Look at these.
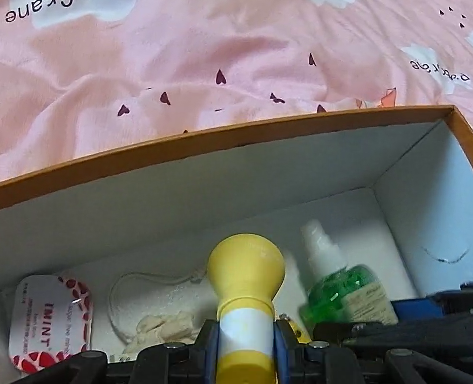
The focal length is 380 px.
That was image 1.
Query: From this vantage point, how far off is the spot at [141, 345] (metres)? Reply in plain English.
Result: 0.179 m.
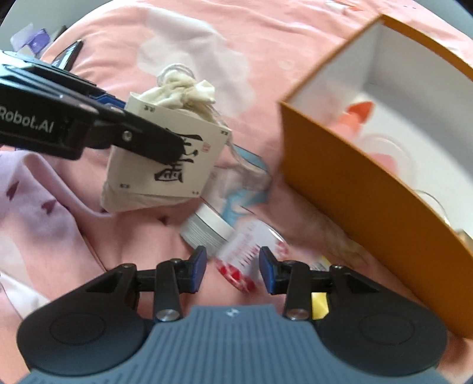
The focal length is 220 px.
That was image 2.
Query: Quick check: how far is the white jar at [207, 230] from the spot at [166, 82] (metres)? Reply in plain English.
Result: Roughly 0.120 m in a straight line.
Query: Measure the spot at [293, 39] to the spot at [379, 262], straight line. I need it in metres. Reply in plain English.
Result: 0.260 m
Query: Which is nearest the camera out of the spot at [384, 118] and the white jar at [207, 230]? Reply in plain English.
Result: The nearer one is the white jar at [207, 230].
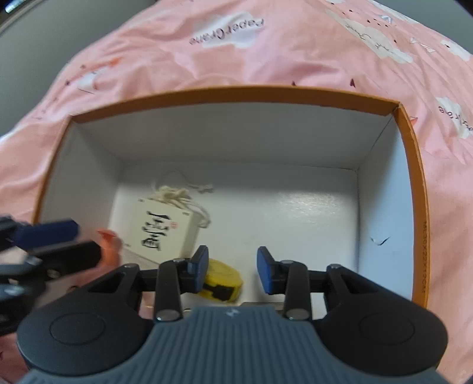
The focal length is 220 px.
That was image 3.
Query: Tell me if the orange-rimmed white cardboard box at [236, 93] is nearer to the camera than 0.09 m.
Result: No.
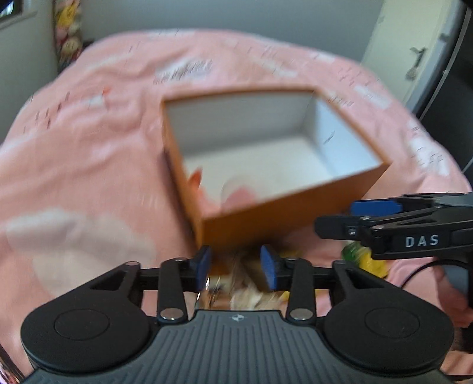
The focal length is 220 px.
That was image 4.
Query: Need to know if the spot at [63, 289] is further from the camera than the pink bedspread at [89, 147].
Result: No.
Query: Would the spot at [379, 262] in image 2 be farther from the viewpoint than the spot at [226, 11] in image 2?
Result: No.
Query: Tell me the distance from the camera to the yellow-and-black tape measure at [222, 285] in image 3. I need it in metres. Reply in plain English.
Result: Maybe 0.149 m.
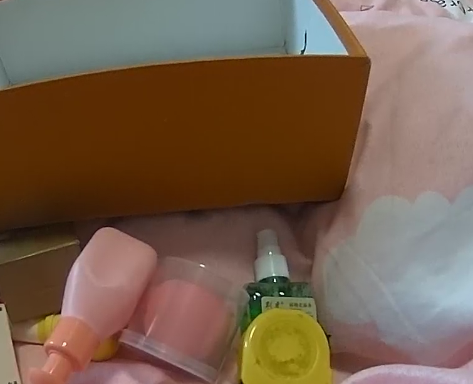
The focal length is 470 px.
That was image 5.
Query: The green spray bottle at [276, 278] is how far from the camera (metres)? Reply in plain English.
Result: I'd say 0.296 m.
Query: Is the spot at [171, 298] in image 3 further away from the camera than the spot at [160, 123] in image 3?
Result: No.
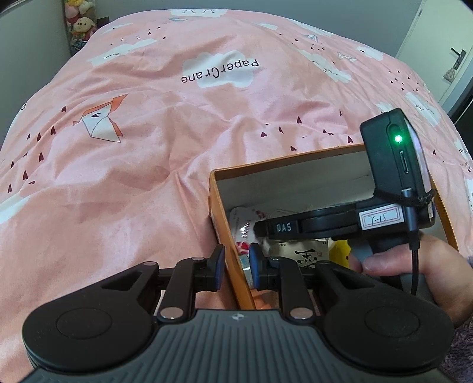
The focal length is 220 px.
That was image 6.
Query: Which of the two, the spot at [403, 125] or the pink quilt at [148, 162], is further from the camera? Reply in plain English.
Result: The pink quilt at [148, 162] is the more distant one.
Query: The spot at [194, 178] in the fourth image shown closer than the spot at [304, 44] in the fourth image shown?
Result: Yes.
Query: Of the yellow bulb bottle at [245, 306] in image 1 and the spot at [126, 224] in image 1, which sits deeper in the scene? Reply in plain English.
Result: I think the spot at [126, 224] in image 1.
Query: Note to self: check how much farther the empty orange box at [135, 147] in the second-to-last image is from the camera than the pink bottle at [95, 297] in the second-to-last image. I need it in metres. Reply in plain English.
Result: Looks like 0.039 m.
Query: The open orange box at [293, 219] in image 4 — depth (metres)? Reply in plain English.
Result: Depth: 0.262 m.
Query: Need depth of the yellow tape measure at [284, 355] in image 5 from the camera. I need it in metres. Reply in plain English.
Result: 0.244 m.
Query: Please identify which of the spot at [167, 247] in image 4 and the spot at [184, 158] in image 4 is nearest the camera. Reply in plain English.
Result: The spot at [167, 247] in image 4 is in front.
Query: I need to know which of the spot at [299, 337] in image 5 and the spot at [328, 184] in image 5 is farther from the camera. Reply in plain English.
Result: Farther: the spot at [328, 184] in image 5
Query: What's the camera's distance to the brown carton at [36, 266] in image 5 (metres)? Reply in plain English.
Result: It's about 0.267 m away.
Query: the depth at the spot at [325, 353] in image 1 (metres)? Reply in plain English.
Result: Depth: 0.095 m.
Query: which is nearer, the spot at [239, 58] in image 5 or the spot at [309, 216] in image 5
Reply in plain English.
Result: The spot at [239, 58] in image 5 is nearer.
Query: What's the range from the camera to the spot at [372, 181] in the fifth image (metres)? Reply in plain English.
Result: Maybe 0.294 m.
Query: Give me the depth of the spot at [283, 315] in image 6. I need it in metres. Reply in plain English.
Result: I'd say 0.060 m.
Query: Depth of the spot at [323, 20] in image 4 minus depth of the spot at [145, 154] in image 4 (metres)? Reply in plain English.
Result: It's 1.255 m farther away.
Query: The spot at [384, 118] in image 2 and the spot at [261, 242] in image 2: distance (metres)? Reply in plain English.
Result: Somewhere around 0.215 m.
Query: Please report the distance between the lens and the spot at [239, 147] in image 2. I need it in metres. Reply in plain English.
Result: It's roughly 0.197 m from the lens.
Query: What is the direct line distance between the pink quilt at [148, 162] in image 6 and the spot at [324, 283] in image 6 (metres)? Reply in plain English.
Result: Approximately 0.245 m.
